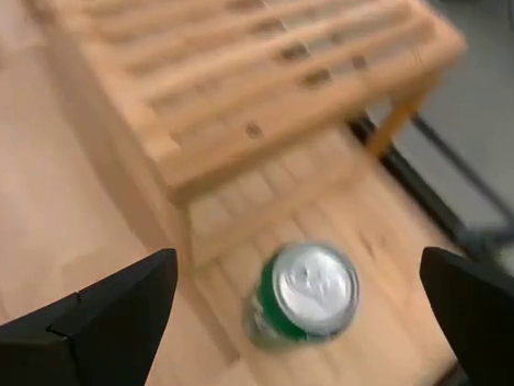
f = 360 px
How far forward, along the gripper's axis, is the green aluminium soda can at x=300, y=306 from the tips of the jaws in cm? Digits only.

7.7

Is the green aluminium soda can at x=300, y=306 higher or lower than the gripper's aim point in the wrist camera, and by what distance in cm?

7.5 down

